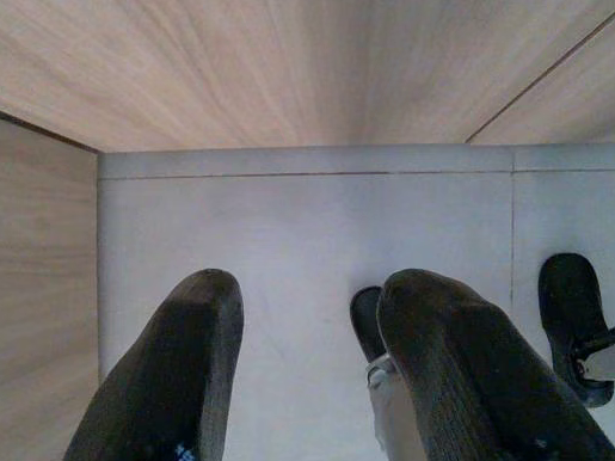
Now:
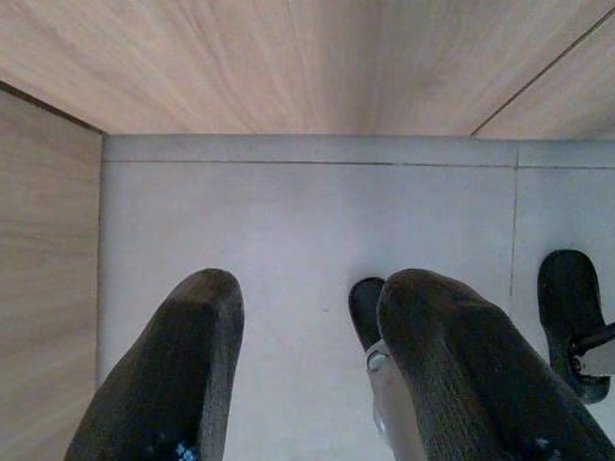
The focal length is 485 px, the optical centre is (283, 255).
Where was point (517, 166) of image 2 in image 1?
[514, 171]
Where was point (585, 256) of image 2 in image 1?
[585, 258]
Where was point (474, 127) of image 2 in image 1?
[469, 134]
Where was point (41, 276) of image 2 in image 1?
[40, 299]
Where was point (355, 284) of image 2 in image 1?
[356, 294]
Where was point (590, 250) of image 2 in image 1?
[590, 252]
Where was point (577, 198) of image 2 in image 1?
[575, 201]
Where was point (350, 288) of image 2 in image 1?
[351, 298]
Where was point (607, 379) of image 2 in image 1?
[610, 383]
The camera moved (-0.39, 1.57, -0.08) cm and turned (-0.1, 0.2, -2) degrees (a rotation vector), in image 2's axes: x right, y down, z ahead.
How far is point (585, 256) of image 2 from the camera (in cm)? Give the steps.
In image 1: (585, 258)
Lens distortion: small
Without the rotation = (585, 258) rotated by (0.1, -0.2, 2) degrees = (582, 268)
Shift in y = 268 - 256 = 12 px
Pixels from centre = 268 - 255 = 13 px
Depth = (focal length * move down - pixels from centre * move ahead) / shift = (485 * 1.57 - 13 * (-0.08)) / 12 = (761.45 - (-1.04)) / 12 = 762.49 / 12 = 63.5 cm
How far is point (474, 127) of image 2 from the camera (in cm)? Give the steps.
In image 1: (469, 134)
Lens distortion: small
Without the rotation = (469, 134) rotated by (0.1, -0.2, 2) degrees = (471, 140)
Shift in y = 140 - 127 = 13 px
Pixels from centre = 140 - 255 = -115 px
Depth = (focal length * move down - pixels from centre * move ahead) / shift = (485 * 1.57 - (-115) * (-0.08)) / 13 = (761.45 - 9.2) / 13 = 752.25 / 13 = 57.9 cm
